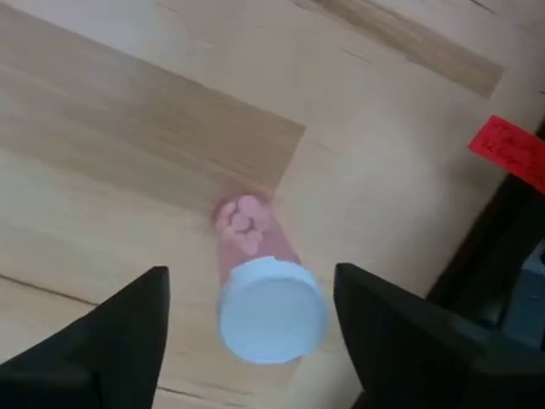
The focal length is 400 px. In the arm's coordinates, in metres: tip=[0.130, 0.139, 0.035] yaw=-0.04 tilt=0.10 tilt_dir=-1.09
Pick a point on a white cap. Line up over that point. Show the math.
White cap: pixel (260, 294)
Spot straight below the gripper: (260, 285)
Gap right in the image ≈ -0.002 m
Gap up in the image ≈ 0.009 m (as if seen from straight overhead; perspective puts the point's pixel below the landing spot)
Image right, in the arm's axes = (cos(yaw), sin(yaw)) = (cos(-0.04), sin(-0.04)) = (0.999, -0.040)
Image up, in the arm's axes = (-sin(yaw), cos(yaw)) = (0.040, 0.999)
Move = gap right × image right + gap up × image up = -0.002 × (0.999, -0.040) + 0.009 × (0.040, 0.999) = (-0.002, 0.009) m
Goal = tip + move = (0.130, 0.139) + (-0.002, 0.009) = (0.128, 0.148) m
Length of the move = √((-0.002)² + 0.009²) = 0.009 m
Lined up before the move (within 0.02 m)? 0.009 < 0.02, so yes
